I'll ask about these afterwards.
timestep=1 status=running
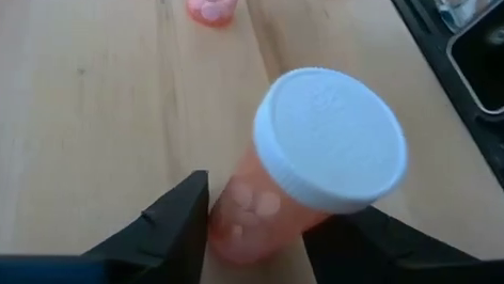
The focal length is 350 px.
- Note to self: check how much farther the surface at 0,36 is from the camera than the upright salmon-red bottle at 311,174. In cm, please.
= 6.3
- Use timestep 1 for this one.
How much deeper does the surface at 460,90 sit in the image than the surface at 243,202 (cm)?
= 9.3
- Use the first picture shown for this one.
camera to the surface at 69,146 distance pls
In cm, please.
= 10.7
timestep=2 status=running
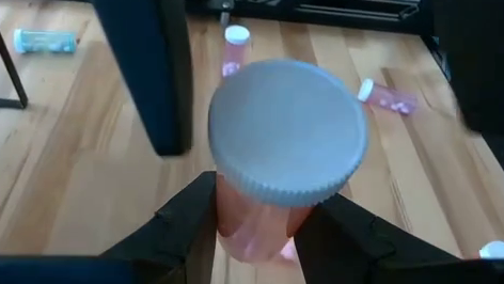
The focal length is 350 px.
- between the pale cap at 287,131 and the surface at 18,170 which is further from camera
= surface at 18,170
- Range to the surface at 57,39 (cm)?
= 39.9
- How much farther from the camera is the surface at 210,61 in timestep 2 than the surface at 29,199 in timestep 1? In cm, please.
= 34.1
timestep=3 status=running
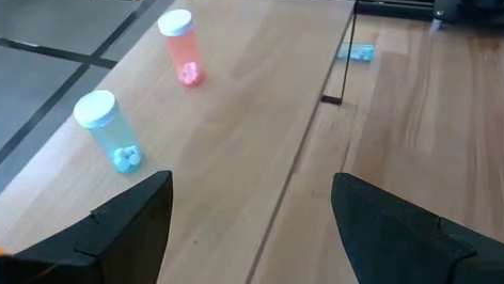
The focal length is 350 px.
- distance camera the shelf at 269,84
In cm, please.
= 28.9
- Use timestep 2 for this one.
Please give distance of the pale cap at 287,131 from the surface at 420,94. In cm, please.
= 45.1
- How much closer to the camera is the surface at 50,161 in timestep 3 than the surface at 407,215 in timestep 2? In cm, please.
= 8.0
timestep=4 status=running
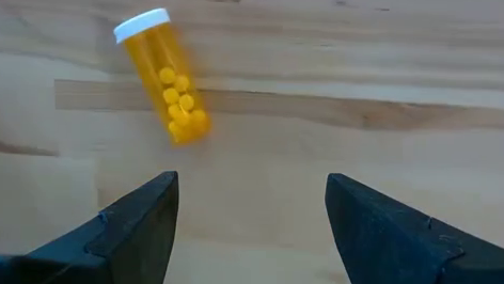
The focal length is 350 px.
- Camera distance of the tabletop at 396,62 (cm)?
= 18.4
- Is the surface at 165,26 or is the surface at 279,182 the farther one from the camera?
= surface at 279,182
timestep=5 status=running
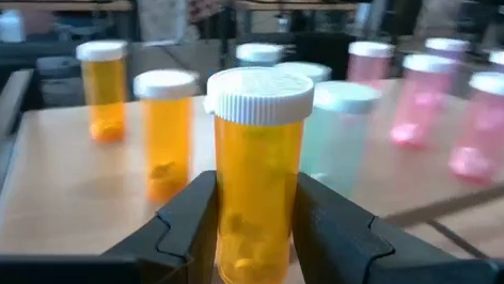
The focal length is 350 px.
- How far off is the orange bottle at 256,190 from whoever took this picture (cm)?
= 9.2
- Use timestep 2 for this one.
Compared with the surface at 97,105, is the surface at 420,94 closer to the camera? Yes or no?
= no
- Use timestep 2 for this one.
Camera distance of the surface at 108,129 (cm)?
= 34.4
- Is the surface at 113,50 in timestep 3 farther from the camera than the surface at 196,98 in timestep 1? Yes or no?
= yes
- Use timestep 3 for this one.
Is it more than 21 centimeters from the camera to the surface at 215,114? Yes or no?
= yes
